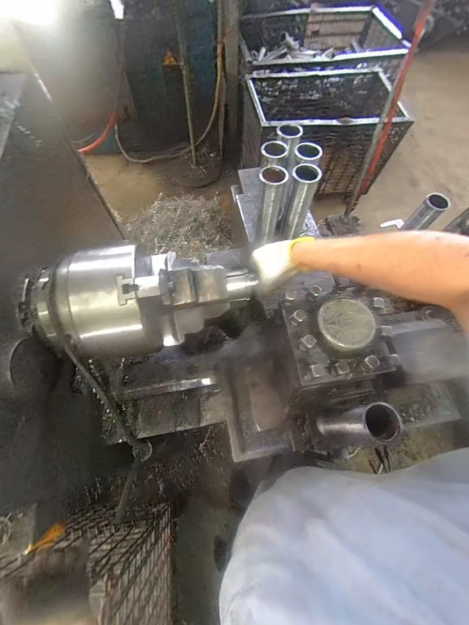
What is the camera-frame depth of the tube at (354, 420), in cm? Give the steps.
Edges: (321, 435), (400, 416)
Physical size across the line of sight ≈ 13.4 cm
Size in pixels = √((400 - 321)² + (435 - 416)²) = 81 px
Focal length ≈ 250 px
Depth = focal length · physical size / size in pixels = 250 · 13.4 / 81 = 41.4 cm
